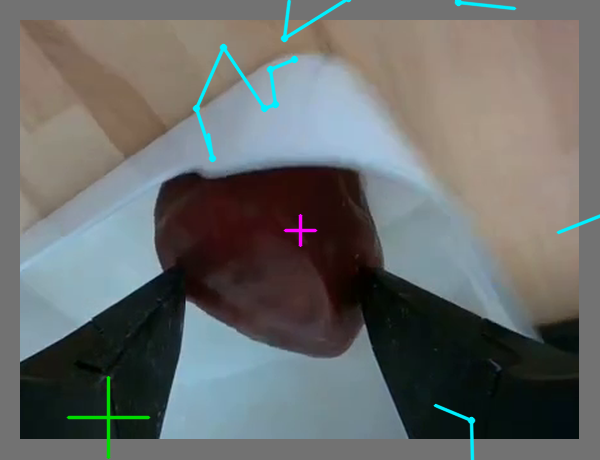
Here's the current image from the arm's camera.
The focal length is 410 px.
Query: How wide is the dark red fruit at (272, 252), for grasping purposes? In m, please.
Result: 0.060
